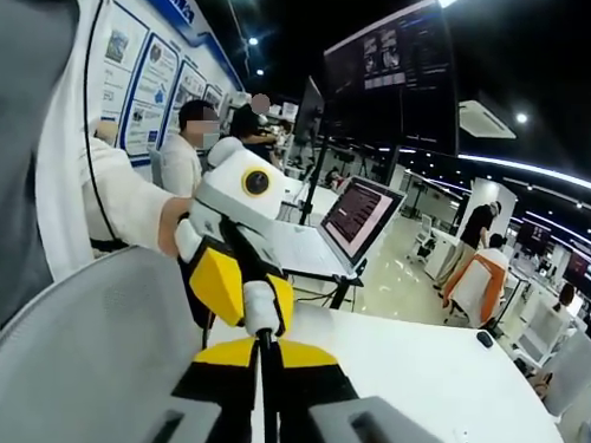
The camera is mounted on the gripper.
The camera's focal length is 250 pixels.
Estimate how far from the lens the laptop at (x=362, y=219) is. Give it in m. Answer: 0.69 meters
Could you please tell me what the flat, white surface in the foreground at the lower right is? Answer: It is a white table top.
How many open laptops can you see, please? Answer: There is one open laptop.
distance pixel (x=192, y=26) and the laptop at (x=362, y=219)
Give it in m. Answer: 2.63 meters
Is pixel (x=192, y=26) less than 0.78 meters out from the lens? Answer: no
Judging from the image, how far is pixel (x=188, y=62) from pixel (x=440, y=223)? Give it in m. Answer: 5.34 meters
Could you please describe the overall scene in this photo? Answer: This is a wide-angle, tilted view of a busy indoor workspace with a dark ceiling, bright strip lights and a shiny floor. A black, white and yellow gripper is in the foreground over a white table, with a computer and large screens beyond it. Several people are sitting or standing around the room, and posters line the wall on the left.
